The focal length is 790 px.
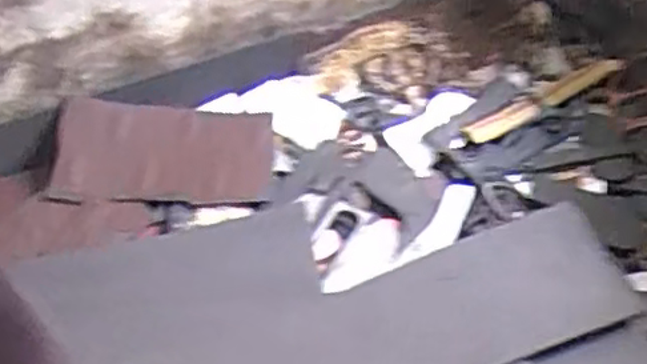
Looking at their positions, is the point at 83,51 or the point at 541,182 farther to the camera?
the point at 83,51

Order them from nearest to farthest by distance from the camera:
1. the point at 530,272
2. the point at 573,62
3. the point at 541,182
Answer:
the point at 530,272, the point at 541,182, the point at 573,62

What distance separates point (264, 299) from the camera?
164.2 cm

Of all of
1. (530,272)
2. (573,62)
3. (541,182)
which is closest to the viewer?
(530,272)

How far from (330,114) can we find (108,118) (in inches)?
19.73

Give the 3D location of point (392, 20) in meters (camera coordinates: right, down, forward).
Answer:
(0.164, -0.386, 1.883)

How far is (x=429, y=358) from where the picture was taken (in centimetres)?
145.4

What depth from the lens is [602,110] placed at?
1.725 meters

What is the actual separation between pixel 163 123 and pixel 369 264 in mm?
578

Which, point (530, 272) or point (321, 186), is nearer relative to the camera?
point (530, 272)

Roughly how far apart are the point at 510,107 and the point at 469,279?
1.439 feet

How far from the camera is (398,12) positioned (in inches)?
73.87

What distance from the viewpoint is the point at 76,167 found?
5.723 ft

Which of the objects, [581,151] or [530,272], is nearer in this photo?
[530,272]

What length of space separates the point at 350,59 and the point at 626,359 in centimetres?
94.0

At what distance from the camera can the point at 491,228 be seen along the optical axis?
1.498 m

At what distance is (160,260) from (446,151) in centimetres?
66.3

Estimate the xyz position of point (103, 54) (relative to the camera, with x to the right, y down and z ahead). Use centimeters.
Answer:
(-52.4, -30.4, 188.0)

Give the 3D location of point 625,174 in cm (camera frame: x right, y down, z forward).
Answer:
(59.6, -1.6, 155.0)

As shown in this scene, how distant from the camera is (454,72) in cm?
182.6

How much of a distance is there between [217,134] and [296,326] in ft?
1.577

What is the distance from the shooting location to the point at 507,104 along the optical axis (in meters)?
1.722

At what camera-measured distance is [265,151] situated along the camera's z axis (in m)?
1.790
